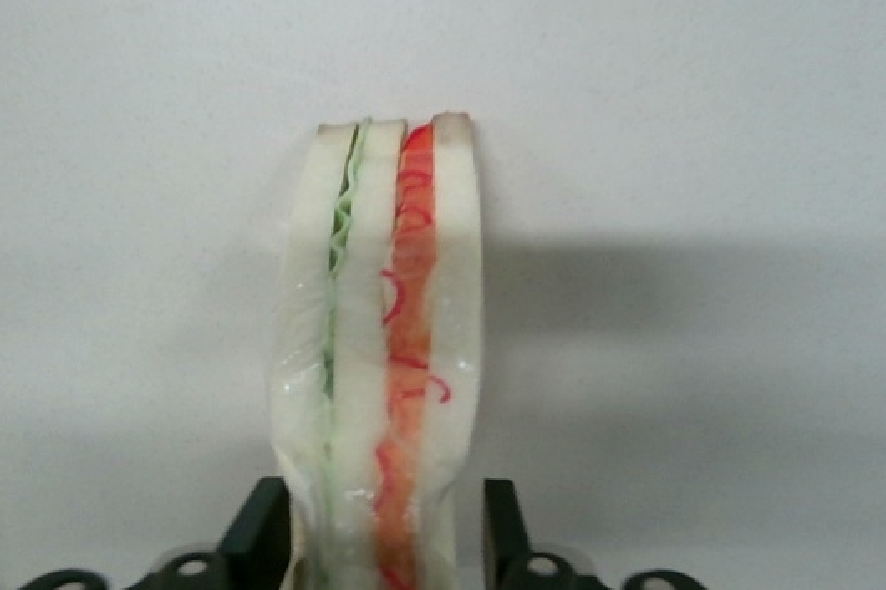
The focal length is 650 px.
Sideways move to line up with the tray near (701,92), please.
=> 0.090 m to the right
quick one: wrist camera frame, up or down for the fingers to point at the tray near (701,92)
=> up
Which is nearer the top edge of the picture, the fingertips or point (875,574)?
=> the fingertips
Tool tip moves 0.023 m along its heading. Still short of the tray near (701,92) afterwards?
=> yes
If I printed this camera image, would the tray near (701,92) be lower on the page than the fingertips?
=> no
